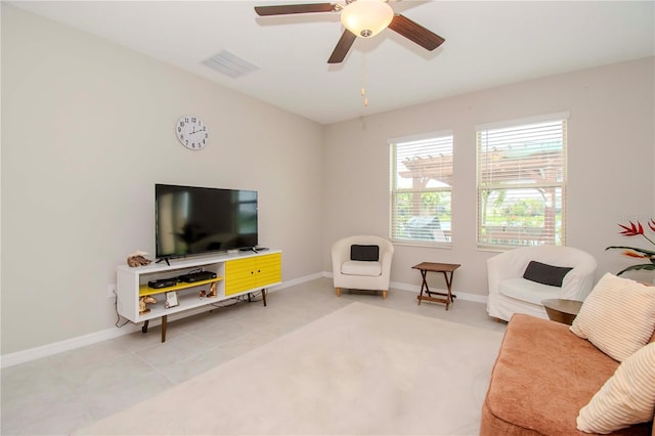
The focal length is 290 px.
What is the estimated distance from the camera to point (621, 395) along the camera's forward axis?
100cm

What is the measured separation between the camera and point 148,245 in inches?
126

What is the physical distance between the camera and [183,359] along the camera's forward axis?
2482mm

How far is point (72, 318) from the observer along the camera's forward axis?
269 centimetres

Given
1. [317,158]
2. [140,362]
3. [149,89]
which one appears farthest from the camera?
[317,158]

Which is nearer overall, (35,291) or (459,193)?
(35,291)

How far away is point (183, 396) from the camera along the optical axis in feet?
6.38

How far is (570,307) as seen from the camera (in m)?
2.32

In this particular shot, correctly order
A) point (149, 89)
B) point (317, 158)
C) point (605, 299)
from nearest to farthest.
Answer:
point (605, 299) → point (149, 89) → point (317, 158)

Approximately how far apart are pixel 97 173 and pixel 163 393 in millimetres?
2132

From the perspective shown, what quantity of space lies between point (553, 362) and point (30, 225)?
12.6 feet

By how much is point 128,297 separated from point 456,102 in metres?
4.68

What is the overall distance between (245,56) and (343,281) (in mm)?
3118

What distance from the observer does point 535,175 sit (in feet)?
12.2

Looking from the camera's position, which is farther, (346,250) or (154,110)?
(346,250)

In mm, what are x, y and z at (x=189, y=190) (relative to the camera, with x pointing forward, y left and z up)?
(3230, 1514, 298)

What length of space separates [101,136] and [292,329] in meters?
2.69

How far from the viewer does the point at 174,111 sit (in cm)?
340

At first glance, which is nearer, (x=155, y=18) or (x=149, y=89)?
(x=155, y=18)

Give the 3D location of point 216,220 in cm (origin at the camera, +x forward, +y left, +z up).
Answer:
(350, 132, -3)

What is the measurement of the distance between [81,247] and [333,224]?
372 centimetres

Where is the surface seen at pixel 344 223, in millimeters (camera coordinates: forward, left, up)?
(5434, -312, -104)

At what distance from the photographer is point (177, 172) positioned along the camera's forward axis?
344cm
